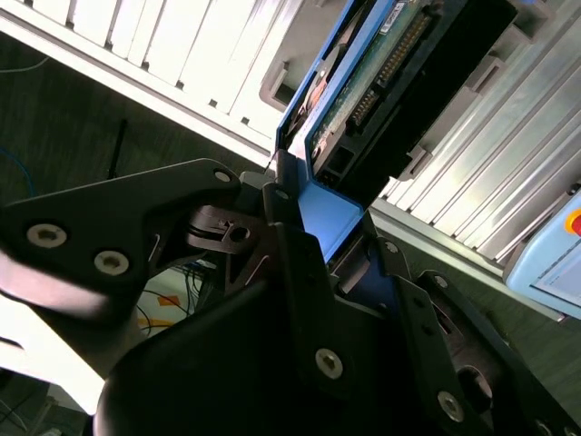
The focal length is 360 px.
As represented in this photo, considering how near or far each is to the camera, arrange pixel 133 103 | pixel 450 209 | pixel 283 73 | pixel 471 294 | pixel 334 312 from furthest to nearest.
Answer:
pixel 471 294, pixel 133 103, pixel 450 209, pixel 283 73, pixel 334 312

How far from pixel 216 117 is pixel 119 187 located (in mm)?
343

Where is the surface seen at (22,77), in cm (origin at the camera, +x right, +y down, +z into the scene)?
(-88.2, -45.6, 117.4)

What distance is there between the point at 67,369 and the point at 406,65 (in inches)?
4.54

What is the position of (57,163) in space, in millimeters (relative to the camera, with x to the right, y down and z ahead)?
(-863, -196, 1325)

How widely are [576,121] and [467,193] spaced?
0.451ft

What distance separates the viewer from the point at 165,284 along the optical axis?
4.691ft

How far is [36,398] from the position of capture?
1.798 m

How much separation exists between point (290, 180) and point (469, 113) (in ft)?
1.152

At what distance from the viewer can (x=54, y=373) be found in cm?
7.1

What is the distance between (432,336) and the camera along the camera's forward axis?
0.284 ft

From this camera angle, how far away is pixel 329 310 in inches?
3.08

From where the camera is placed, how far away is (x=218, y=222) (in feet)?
0.347

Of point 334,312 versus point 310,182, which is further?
point 310,182

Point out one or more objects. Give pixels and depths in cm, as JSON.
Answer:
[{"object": "disk", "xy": [386, 76], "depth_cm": 11.3}]

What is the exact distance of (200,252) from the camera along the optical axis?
107mm

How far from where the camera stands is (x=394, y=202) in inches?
18.19

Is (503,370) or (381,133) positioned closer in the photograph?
(503,370)
